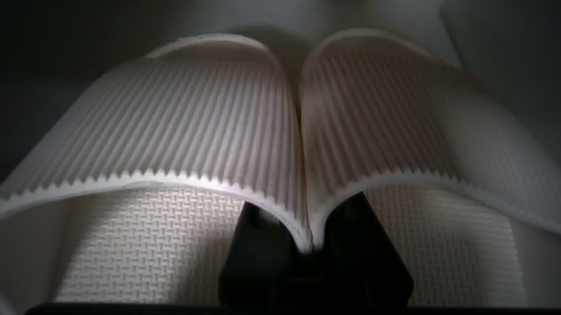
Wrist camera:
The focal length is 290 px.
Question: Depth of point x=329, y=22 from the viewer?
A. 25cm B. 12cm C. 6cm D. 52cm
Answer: A

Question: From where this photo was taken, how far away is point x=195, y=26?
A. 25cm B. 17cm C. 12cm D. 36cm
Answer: A

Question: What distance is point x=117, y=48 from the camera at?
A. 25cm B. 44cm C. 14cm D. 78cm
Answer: A

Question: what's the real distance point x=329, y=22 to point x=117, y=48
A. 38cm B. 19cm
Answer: B

